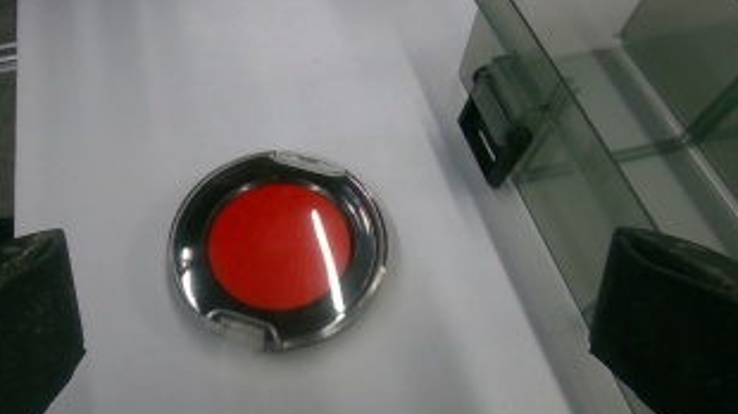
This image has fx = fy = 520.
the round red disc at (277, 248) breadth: 4.0 centimetres
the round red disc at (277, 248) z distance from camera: 14.6 centimetres
